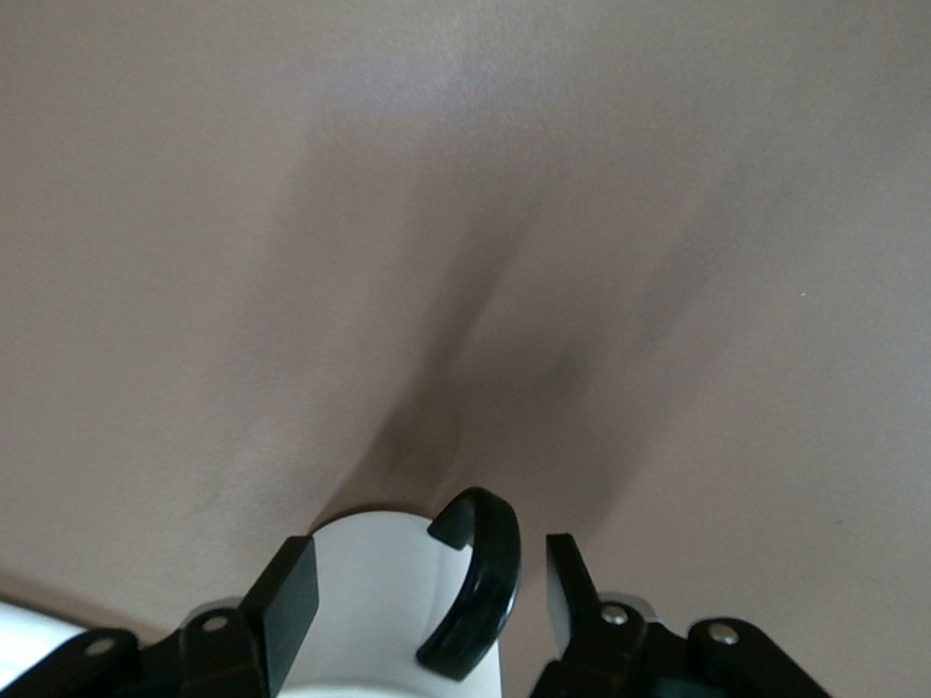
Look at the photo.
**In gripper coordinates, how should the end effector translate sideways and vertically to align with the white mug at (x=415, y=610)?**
Left: 0.6 centimeters; down: 2.4 centimeters

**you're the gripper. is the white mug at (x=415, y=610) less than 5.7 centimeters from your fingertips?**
Yep

